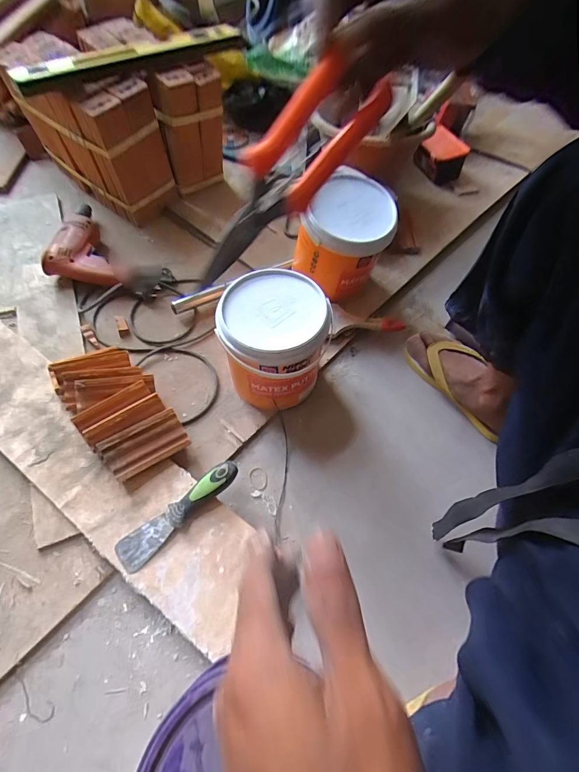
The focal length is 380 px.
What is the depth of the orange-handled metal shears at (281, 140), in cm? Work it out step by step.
Edges: (381, 80), (211, 285)
True span across the line of sight ≈ 18.2 cm
Apparent span = √((381 - 211)² + (285 - 80)²) = 266 px
Distance from the camera = focal length × true span / apparent span = 380 × 18.2 / 266 = 26.0 cm
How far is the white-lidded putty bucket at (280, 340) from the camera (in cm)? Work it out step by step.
Edges: (272, 268), (272, 412)
True span across the line of sight ≈ 22.0 cm
Apparent span = 412 - 268 = 144 px
Distance from the camera = focal length × true span / apparent span = 380 × 22.0 / 144 = 58.1 cm
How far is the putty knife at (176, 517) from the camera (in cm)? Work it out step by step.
Edges: (121, 564), (231, 461)
True span across the line of sight ≈ 20.1 cm
Apparent span = √((231 - 121)² + (564 - 461)²) = 151 px
Distance from the camera = focal length × true span / apparent span = 380 × 20.1 / 151 = 50.6 cm
